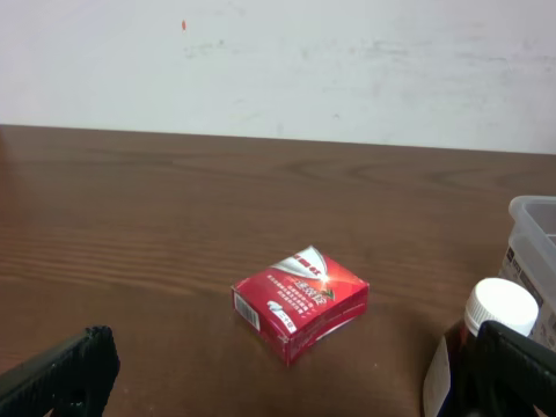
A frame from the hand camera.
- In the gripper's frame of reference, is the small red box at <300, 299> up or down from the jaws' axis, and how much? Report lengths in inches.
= down 4.4
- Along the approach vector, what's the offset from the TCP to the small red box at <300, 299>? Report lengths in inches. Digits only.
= 6.0
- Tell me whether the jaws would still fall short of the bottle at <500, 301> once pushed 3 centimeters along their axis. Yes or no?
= yes
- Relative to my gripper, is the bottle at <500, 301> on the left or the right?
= right
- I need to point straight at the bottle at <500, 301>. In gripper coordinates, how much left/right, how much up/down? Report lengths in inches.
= right 4.2; down 1.9
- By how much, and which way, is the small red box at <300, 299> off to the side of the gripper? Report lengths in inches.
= right 0.4
